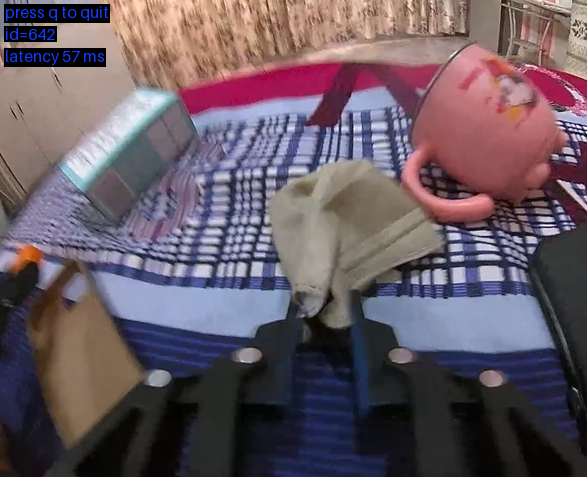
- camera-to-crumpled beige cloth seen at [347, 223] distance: 12.7 cm
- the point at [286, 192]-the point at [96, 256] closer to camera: the point at [286, 192]
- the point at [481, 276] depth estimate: 10.6 cm
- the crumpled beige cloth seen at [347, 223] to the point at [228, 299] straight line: 6.3 cm
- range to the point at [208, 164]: 19.0 cm
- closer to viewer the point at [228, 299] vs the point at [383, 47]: the point at [228, 299]
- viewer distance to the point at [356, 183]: 12.9 cm
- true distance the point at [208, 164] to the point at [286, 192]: 7.7 cm
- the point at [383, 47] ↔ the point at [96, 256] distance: 233.0 cm
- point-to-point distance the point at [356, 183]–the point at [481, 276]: 6.9 cm
